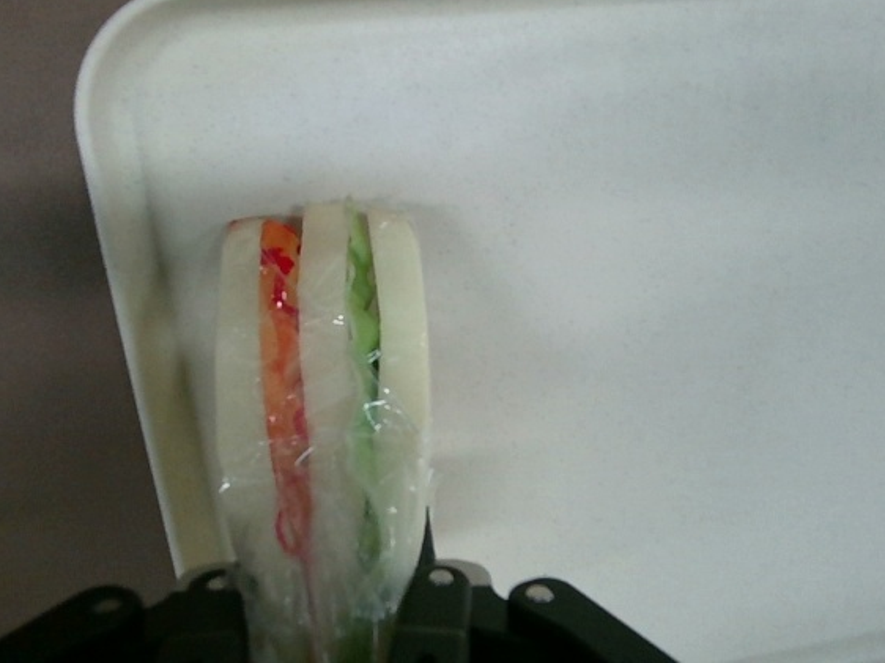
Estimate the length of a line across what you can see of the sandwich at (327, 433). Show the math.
Real size ≈ 4.2 cm
Endpoints: (216, 433), (427, 433)
Size in pixels = 427 − 216 = 211 px
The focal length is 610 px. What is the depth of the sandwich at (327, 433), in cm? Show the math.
Distance from the camera = focal length × real size ÷ size in pixels = 610 × 4.2 ÷ 211 = 12.1 cm
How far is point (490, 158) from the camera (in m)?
0.18
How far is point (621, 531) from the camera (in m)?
0.21
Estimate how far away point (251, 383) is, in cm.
12.4
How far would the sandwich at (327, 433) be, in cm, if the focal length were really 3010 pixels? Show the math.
Distance from the camera = focal length × real size ÷ size in pixels = 3010 × 4.2 ÷ 211 = 59.9 cm
